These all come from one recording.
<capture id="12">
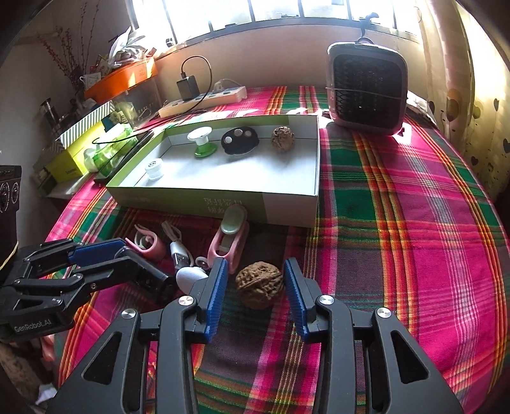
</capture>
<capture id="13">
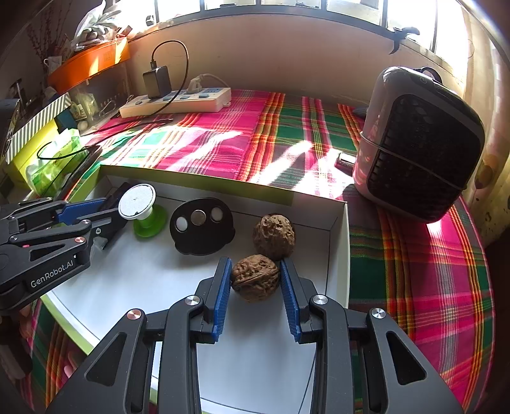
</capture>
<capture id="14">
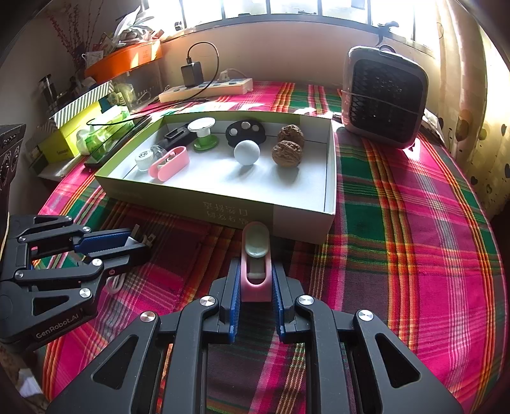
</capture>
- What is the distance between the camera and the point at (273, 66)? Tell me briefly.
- Estimated at 0.44m.
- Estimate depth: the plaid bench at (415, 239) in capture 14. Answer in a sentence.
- I'd say 0.13m.
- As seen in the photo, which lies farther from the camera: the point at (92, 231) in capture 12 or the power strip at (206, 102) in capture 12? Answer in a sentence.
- That would be the power strip at (206, 102) in capture 12.
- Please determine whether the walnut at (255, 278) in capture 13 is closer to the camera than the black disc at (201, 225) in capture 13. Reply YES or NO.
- YES
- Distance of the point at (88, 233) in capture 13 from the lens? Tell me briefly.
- Estimated at 0.10m.
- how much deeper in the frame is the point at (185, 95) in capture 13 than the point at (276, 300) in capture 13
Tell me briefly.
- 0.19m more distance.
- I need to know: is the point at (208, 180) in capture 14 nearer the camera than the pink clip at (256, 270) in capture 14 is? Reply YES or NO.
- NO
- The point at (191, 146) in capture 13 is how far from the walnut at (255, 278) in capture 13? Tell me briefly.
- Just about 0.19m.
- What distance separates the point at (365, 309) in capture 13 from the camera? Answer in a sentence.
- I'd estimate 0.11m.
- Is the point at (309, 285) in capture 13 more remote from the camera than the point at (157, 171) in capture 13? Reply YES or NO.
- NO
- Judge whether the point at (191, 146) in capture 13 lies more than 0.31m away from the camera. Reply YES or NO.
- NO
